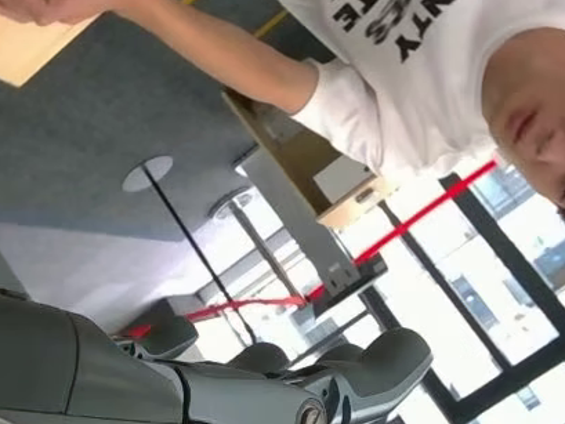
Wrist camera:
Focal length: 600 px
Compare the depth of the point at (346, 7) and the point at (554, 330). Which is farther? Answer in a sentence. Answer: In terms of distance to the camera, between the point at (346, 7) and the point at (554, 330) the larger belongs to the point at (554, 330).
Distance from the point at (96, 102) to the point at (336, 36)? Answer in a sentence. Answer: The distance from the point at (336, 36) to the point at (96, 102) is 4.9ft.
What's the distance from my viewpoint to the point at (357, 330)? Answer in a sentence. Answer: The point at (357, 330) sits 18.5ft from the camera.
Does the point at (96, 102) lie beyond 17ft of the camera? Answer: no
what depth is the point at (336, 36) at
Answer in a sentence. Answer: The point at (336, 36) sits 2.9ft from the camera.
